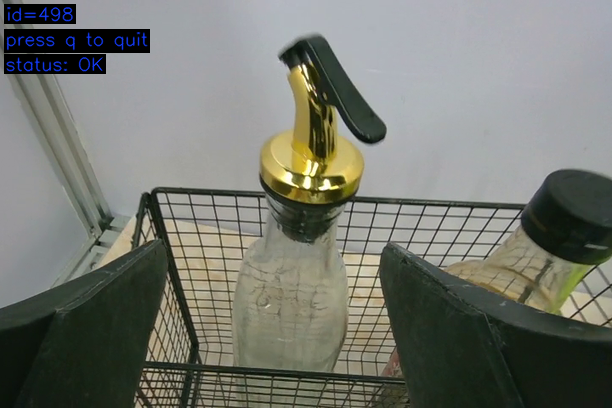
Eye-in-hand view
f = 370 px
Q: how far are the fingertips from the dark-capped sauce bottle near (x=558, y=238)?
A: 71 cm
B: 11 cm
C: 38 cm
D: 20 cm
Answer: B
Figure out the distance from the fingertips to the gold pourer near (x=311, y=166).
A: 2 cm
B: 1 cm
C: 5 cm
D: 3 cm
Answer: C
